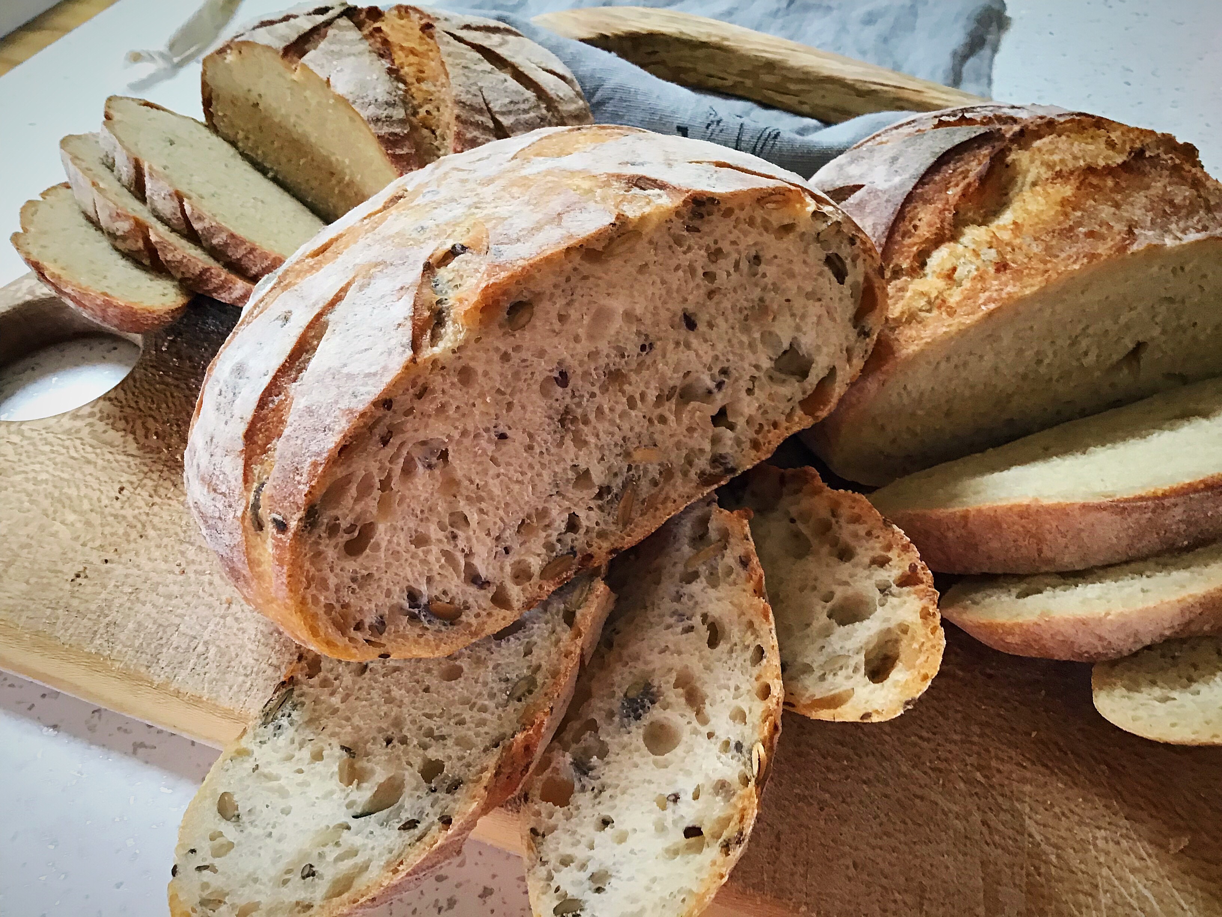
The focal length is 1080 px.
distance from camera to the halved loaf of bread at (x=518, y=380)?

26.7 cm.

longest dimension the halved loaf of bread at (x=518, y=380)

18.0 cm.

